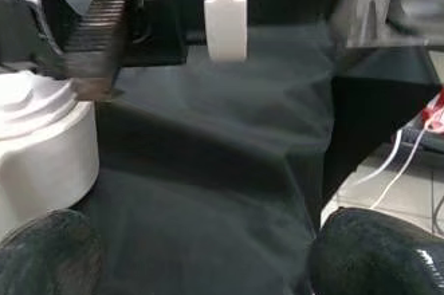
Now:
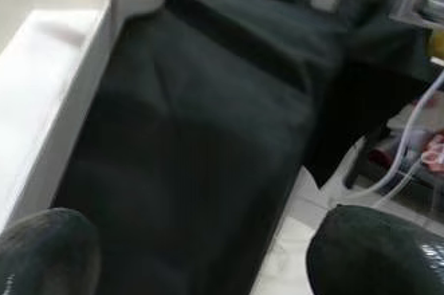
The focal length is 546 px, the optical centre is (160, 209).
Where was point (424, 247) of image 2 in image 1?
on the gripper
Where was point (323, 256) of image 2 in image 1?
on the gripper
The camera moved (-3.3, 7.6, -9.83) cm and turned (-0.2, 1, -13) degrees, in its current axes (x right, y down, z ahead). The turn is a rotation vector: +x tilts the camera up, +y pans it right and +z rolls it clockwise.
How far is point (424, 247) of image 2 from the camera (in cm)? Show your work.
Match in image 1: it moves with the camera, so can't triangulate
Estimated depth ≈ 7.6 cm
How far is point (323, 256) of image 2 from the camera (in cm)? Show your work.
Match in image 1: it moves with the camera, so can't triangulate
Estimated depth ≈ 9.9 cm
